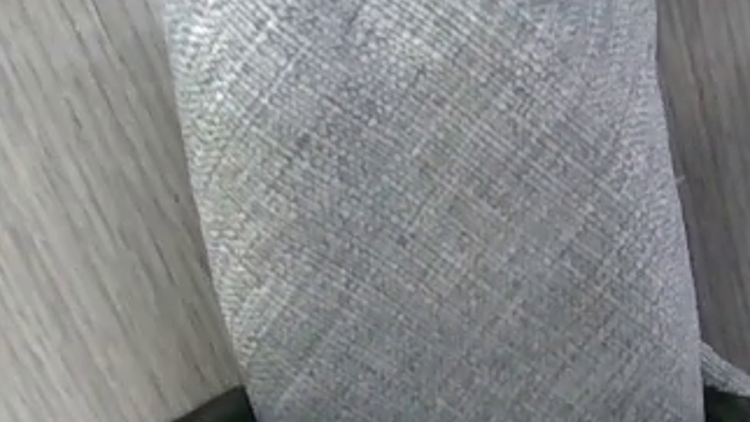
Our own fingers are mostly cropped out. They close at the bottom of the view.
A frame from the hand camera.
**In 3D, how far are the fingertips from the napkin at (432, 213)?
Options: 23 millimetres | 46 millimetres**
46 millimetres

